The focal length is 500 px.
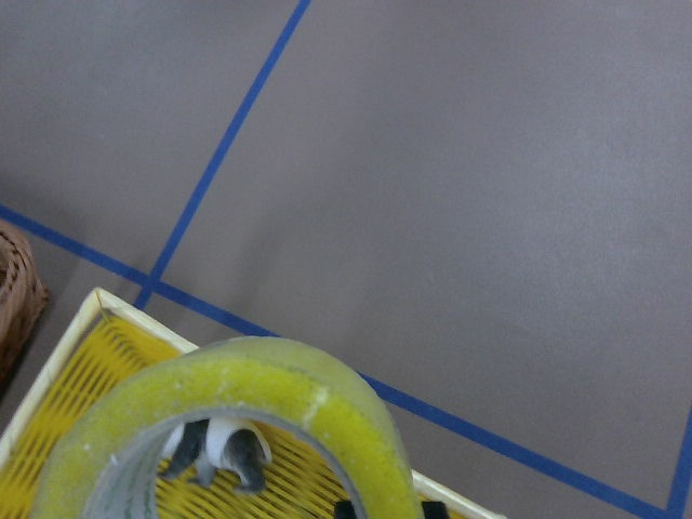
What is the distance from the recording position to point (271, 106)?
43.5 centimetres

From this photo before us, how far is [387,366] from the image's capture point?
1.173ft

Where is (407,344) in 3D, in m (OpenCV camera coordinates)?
(0.044, 0.063, 0.361)

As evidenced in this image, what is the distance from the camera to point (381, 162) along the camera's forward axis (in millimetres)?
407

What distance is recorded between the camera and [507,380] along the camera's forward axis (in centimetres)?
34.6

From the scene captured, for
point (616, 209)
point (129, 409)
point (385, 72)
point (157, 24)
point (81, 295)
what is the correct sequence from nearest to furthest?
1. point (129, 409)
2. point (616, 209)
3. point (81, 295)
4. point (385, 72)
5. point (157, 24)

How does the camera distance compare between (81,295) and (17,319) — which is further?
(81,295)

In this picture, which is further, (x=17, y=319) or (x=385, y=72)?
(x=385, y=72)

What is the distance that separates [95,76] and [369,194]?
0.288m

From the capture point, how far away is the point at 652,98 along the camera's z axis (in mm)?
398

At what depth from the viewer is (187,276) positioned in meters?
0.396

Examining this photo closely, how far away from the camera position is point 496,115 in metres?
0.409

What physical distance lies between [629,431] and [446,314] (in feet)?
0.461

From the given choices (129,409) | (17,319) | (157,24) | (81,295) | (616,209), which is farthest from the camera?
(157,24)

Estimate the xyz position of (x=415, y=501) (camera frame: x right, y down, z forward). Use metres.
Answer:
(0.019, 0.067, 0.138)

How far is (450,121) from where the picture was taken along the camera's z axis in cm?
41.1

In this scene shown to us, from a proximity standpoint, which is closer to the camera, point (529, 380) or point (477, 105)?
point (529, 380)

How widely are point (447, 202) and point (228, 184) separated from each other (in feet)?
0.590

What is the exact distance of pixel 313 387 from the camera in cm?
13.7

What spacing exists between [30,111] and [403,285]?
38.3cm

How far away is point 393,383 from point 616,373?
152 millimetres

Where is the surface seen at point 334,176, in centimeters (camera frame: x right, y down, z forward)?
(-0.9, -6.6, 40.8)

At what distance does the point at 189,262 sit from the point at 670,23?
44.6 centimetres
